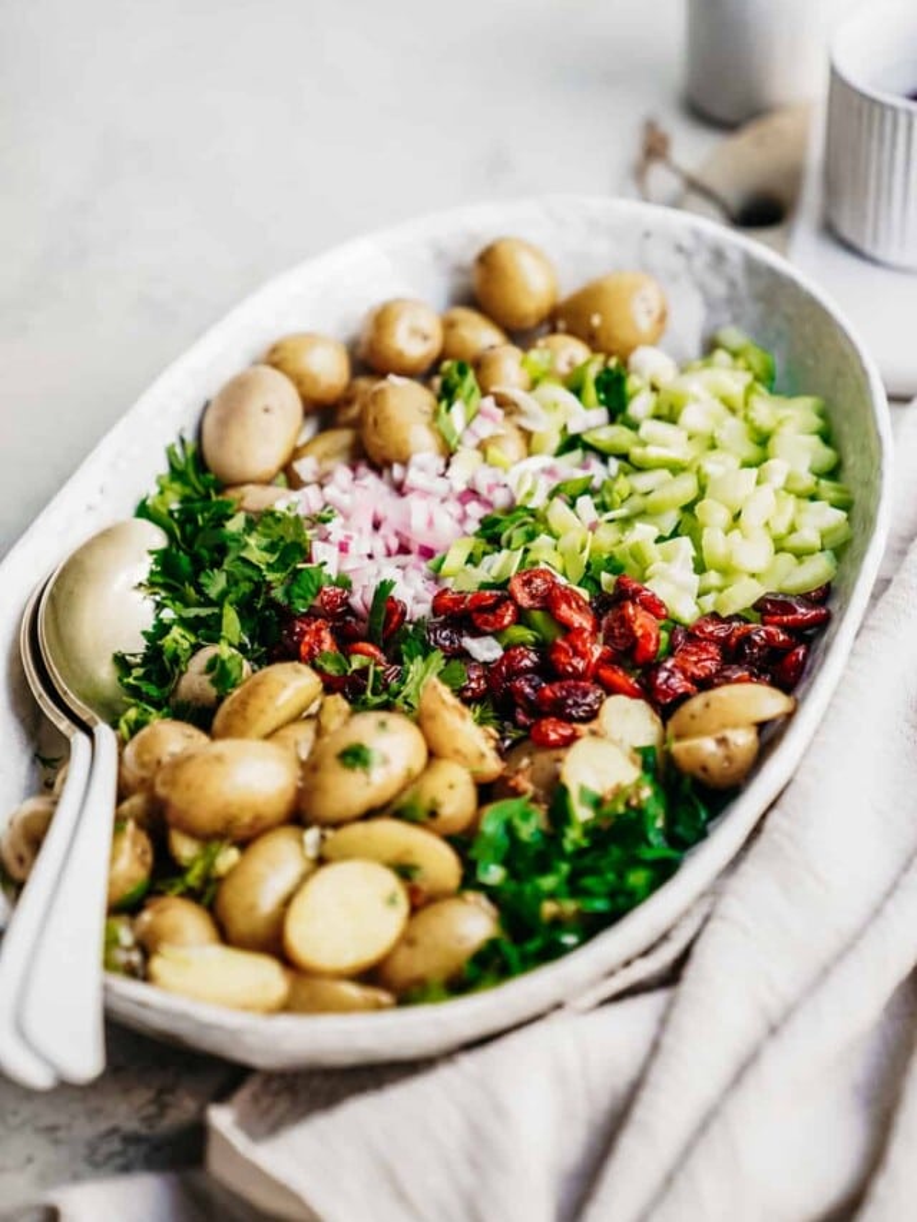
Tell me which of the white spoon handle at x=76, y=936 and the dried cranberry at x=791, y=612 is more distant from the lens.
I think the dried cranberry.

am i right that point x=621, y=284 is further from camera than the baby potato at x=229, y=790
Yep.

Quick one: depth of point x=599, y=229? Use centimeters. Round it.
I'd estimate 81 cm.

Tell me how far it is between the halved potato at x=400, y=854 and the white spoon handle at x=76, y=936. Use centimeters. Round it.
Approximately 9 cm.

